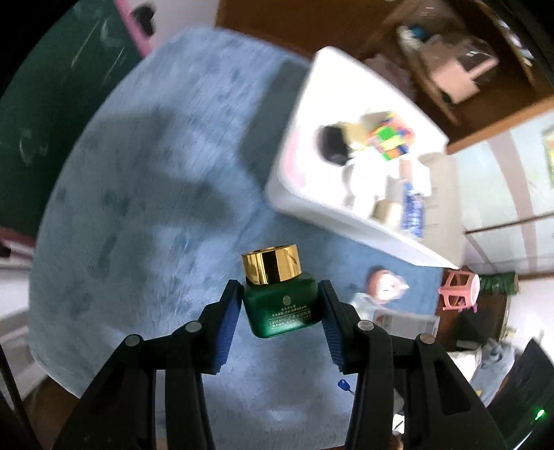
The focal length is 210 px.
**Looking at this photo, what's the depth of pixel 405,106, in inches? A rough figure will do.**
10 in

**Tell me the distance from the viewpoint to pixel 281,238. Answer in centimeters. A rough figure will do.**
24 cm

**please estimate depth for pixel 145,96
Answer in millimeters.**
212 mm

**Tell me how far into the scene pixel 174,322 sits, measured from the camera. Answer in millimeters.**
192 mm

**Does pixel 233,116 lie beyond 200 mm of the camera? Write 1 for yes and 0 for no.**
1

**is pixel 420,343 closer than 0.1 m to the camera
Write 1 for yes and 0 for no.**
1

